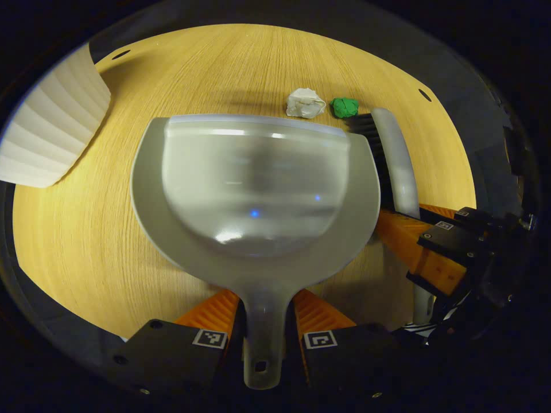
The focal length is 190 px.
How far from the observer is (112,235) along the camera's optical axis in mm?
154

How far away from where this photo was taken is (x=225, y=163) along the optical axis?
166 mm

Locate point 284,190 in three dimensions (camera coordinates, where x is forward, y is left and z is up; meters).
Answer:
(0.171, -0.008, 0.017)

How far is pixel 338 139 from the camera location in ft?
0.573

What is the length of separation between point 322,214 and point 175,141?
0.561ft

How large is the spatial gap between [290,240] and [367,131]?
7.64 inches

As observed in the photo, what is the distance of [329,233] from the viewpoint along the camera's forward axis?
163mm

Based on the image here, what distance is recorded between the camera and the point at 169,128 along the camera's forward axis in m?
0.153

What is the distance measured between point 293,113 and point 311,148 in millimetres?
82

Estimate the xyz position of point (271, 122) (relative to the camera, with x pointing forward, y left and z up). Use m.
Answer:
(0.164, 0.003, 0.095)

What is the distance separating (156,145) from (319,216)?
180 millimetres

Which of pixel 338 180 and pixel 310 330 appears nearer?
pixel 310 330

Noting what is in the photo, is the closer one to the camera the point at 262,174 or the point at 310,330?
the point at 310,330

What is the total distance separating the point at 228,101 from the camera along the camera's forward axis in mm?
207

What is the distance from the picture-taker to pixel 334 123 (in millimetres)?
231

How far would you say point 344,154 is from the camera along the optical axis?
182 millimetres

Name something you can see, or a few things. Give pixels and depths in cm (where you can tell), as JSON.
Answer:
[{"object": "dustpan", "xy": [361, 183], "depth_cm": 16.6}, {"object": "desktop", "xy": [85, 241]}]

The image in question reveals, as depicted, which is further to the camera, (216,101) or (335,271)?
(216,101)
